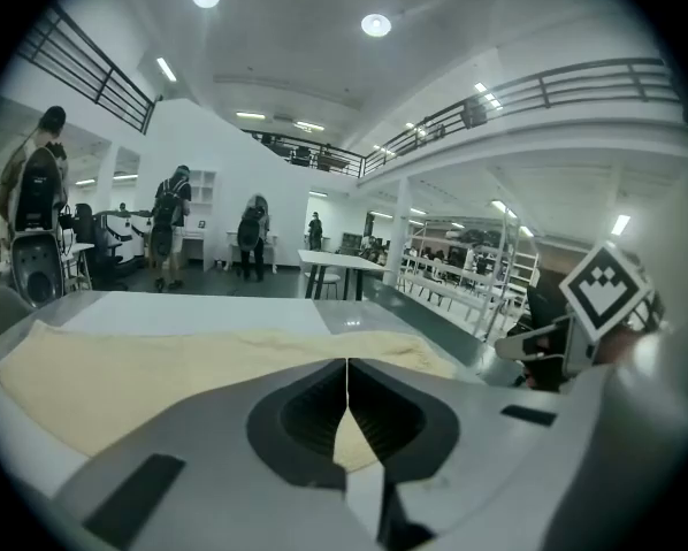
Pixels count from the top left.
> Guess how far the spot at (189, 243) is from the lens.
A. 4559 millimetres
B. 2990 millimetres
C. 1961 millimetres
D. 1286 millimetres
B
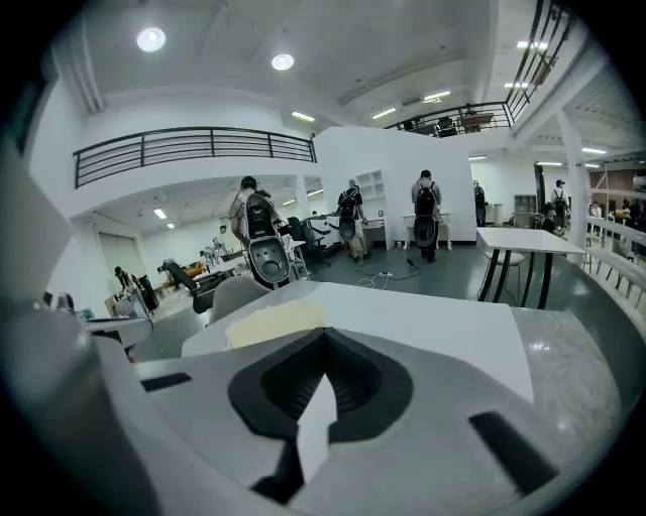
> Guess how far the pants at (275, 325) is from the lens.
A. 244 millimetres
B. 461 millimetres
B
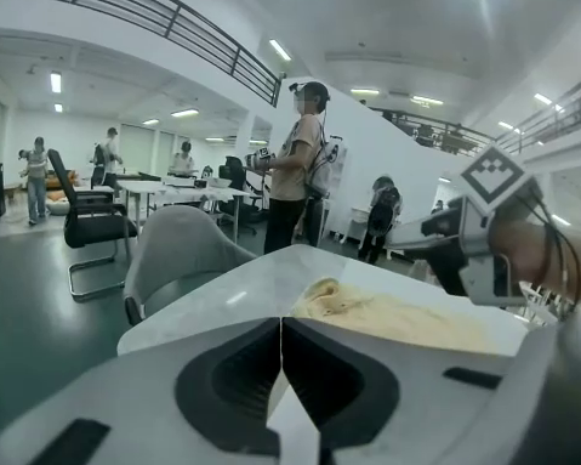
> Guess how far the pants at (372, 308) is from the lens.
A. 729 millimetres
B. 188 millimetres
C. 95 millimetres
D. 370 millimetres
D
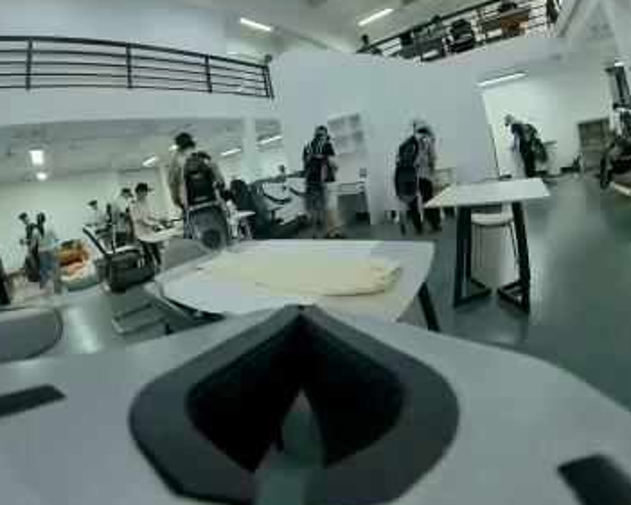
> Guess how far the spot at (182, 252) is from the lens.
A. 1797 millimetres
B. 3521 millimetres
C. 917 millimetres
A
